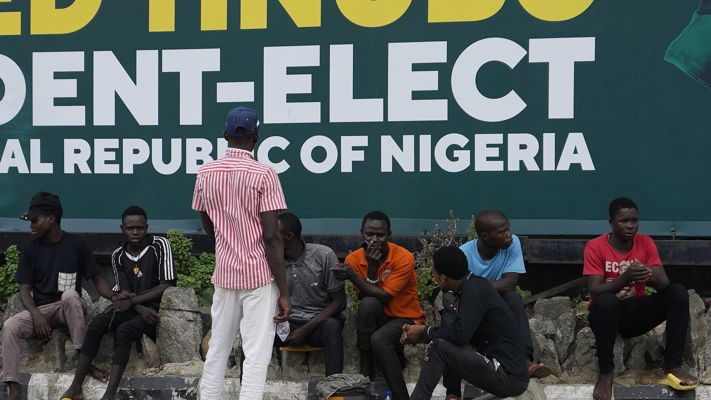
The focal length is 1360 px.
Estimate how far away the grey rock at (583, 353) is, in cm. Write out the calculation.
Edges: (584, 327), (585, 372)
Actual span ≈ 28.0 cm
Apparent span = √((585 − 584)² + (372 − 327)²) = 45 px
Distance = focal length × actual span / apparent span = 1360 × 28.0 / 45 = 846.2 cm
